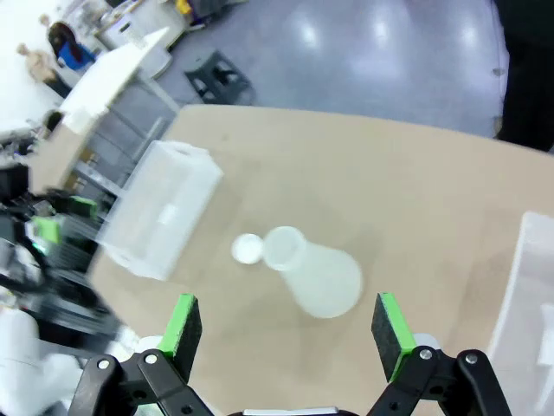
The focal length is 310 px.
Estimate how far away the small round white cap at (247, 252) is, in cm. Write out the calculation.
Physical span ≈ 5.5 cm
Edges: (247, 233), (247, 263)
Span in pixels = 263 − 233 = 30 px
Depth = focal length × physical span ÷ span in pixels = 310 × 5.5 ÷ 30 = 56.8 cm
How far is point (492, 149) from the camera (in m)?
0.424
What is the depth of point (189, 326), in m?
0.124
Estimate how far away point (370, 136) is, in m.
0.542
